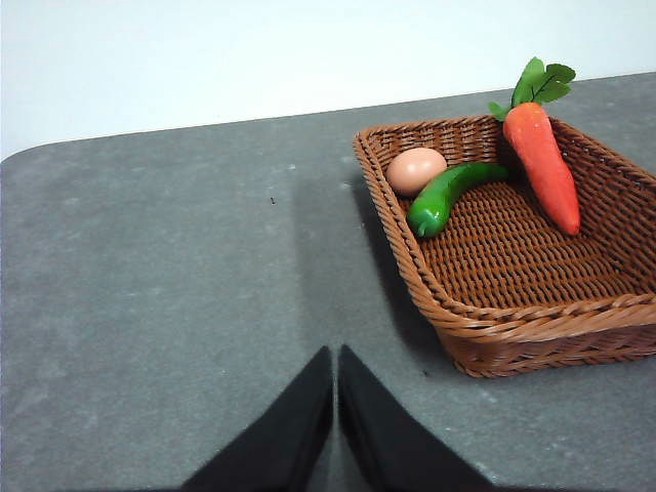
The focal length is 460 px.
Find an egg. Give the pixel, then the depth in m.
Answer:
(416, 170), 0.416 m

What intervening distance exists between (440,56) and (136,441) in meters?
0.679

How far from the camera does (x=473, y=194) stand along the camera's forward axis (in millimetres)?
434

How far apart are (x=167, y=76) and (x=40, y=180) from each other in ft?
0.732

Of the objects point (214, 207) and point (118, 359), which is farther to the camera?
point (214, 207)

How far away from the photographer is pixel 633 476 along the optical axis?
214 millimetres

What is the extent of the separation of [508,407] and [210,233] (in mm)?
291

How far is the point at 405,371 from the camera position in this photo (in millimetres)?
275

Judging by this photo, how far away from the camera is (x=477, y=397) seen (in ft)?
0.844

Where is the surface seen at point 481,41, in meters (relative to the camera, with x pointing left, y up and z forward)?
(-0.226, 0.319, 0.727)

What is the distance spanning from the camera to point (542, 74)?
42.3 centimetres

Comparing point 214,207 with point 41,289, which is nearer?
point 41,289

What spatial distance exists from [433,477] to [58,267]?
0.412 m

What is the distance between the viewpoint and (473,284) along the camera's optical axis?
32.3cm

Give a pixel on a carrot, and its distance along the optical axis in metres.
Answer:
(543,164), 0.390 metres

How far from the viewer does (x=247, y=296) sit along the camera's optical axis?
34.5 cm

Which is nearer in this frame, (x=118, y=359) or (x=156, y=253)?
(x=118, y=359)

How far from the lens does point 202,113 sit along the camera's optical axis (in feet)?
2.298

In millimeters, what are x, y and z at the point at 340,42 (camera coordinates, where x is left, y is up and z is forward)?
(-7, 300, 685)

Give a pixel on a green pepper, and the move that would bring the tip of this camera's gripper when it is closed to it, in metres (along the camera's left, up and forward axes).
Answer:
(449, 195), offset (-0.094, 0.072, 0.264)
